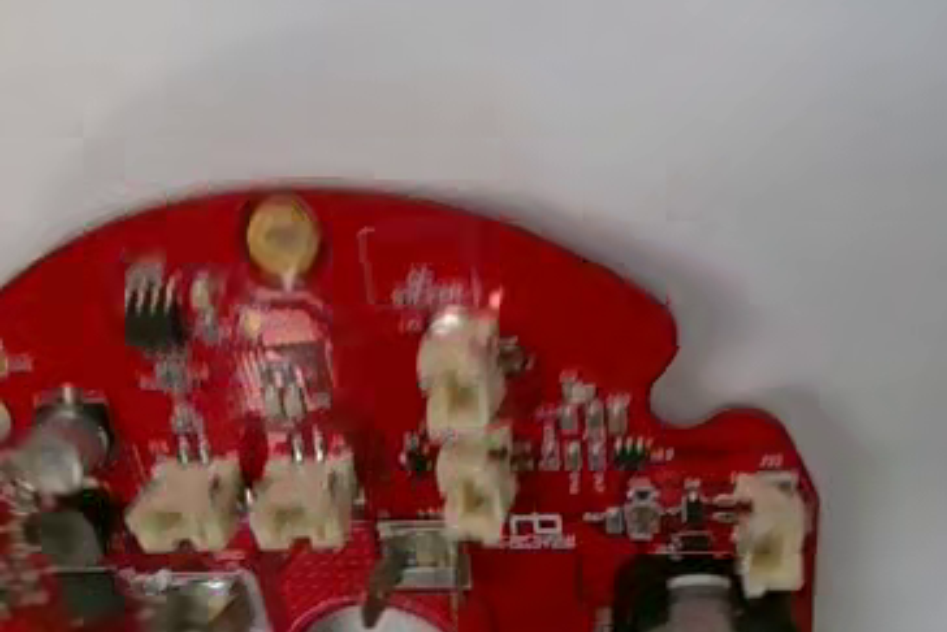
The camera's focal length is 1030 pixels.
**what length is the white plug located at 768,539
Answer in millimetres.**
About 10 mm.

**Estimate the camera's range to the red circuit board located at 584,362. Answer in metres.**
About 0.092 m.

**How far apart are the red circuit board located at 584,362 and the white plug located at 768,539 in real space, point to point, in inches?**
About 0.9 in.

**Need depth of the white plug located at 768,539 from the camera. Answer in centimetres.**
About 9.5 cm.

